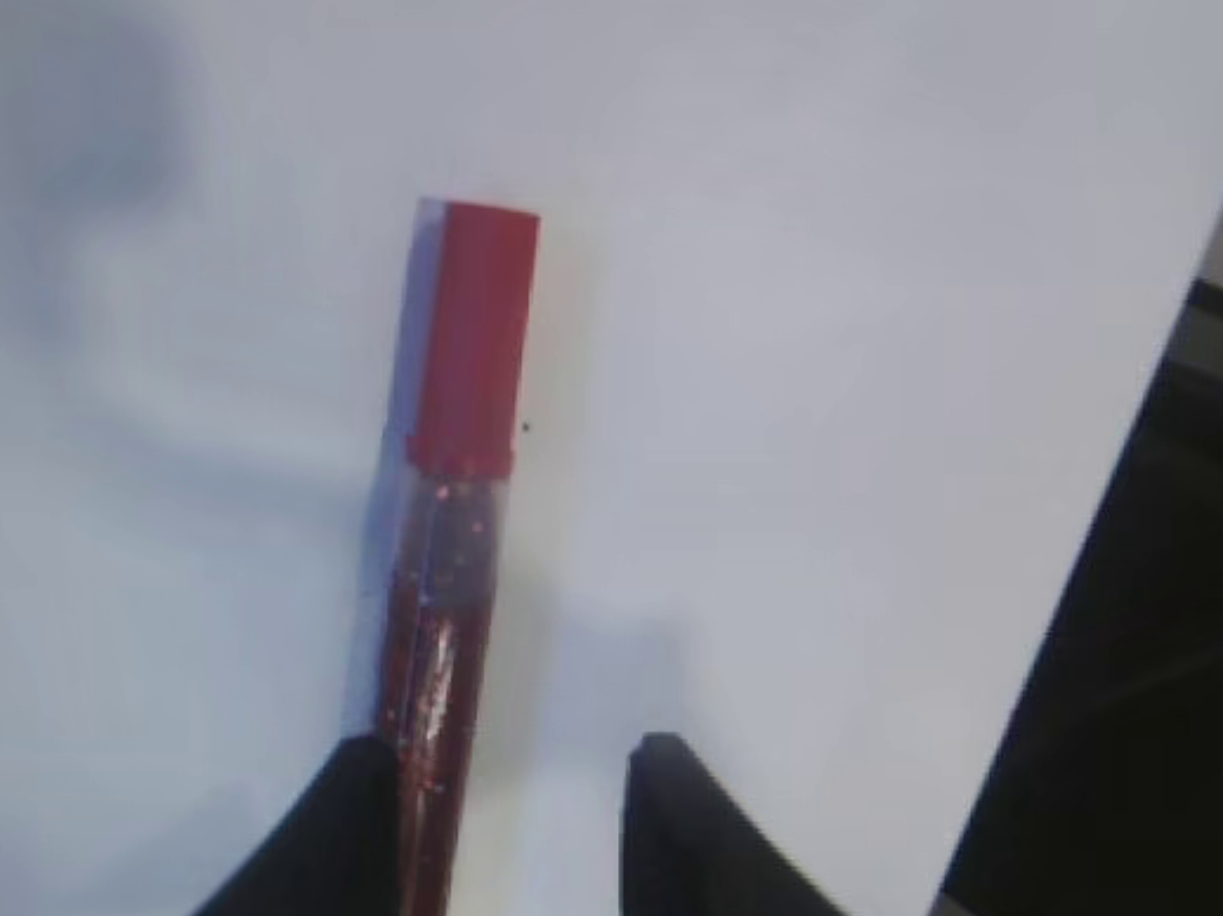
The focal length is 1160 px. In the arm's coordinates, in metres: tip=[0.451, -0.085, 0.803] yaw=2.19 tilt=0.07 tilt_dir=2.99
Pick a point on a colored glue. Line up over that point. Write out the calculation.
Colored glue: pixel (449, 598)
Going straight down, the gripper lands at: (498, 666)
Offset right in the picture ≈ -0.007 m
Offset up in the picture ≈ 0.011 m
Picture right, in the arm's axes = (cos(yaw), sin(yaw)) = (cos(2.19), sin(2.19)) = (-0.580, 0.814)
Picture up, in the arm's axes = (-sin(yaw), cos(yaw)) = (-0.814, -0.580)
Move = offset right × picture right + offset up × picture up = -0.007 × (-0.580, 0.814) + 0.011 × (-0.814, -0.580) = (-0.005, -0.012) m
Goal = tip + move = (0.451, -0.085) + (-0.005, -0.012) = (0.446, -0.097) m
Distance to move = √((-0.005)² + (-0.012)²) = 0.013 m
Lined up before moving (within 0.02 m)? 0.013 < 0.02, so yes
